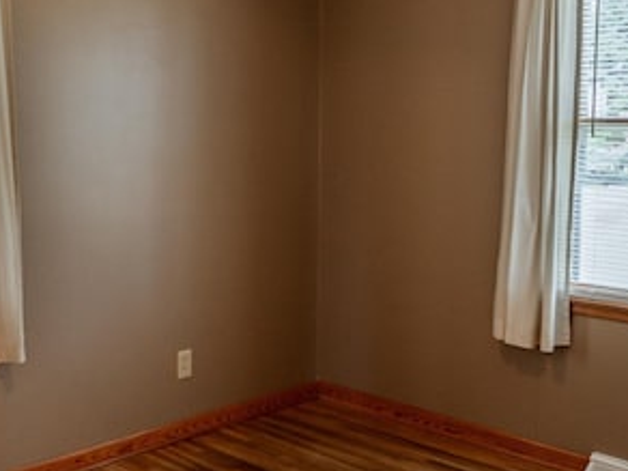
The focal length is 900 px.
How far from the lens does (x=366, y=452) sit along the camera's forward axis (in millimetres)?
4113

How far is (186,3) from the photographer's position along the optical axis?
13.2 ft

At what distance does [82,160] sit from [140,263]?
1.80 ft

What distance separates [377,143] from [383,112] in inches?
6.0

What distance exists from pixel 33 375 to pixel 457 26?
2386mm

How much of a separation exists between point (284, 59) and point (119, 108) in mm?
1026

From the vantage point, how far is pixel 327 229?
475 cm

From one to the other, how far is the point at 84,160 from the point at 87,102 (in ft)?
0.79

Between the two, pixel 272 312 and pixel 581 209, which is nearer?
pixel 581 209

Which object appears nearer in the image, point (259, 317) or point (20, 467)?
point (20, 467)

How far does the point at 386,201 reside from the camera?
446 centimetres

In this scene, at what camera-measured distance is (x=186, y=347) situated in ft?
13.9

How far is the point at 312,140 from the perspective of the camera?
15.4 ft

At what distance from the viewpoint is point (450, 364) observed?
14.1 ft

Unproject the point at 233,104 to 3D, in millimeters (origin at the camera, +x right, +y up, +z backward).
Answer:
(-387, 628, -4284)

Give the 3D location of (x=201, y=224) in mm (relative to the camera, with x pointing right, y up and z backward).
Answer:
(-532, 51, -4218)

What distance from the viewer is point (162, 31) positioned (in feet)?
12.9

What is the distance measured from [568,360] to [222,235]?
1.66 metres

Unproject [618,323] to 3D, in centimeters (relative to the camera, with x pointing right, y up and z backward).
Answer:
(123, -36, -372)

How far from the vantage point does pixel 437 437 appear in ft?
14.1
